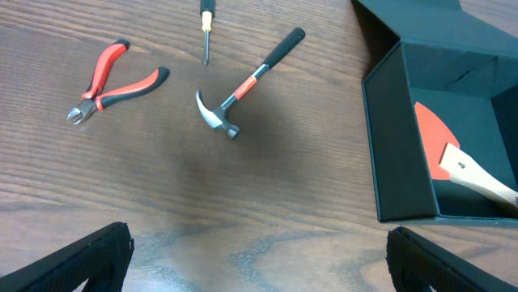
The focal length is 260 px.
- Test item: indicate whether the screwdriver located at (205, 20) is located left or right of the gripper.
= left
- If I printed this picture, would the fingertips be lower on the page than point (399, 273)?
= no
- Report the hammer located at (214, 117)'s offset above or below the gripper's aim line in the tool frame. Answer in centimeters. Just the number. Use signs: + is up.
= -2.4
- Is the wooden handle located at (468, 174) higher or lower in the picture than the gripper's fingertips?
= higher
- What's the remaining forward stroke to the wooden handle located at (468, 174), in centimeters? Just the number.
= 18.8
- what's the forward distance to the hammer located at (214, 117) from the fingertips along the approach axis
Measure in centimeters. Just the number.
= 19.7
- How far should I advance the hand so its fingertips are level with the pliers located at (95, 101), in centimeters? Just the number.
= 19.0
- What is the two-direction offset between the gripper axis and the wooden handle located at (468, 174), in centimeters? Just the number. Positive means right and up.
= (24.2, -9.1)
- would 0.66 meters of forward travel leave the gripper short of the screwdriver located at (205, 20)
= no
